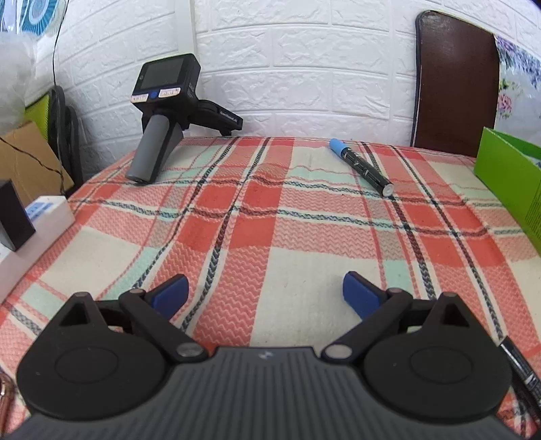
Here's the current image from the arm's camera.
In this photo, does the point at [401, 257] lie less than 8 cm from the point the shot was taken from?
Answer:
No.
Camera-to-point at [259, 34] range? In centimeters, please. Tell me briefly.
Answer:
Its depth is about 31.7 cm.
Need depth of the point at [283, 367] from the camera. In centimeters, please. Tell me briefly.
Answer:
Roughly 5.5 cm from the viewpoint.
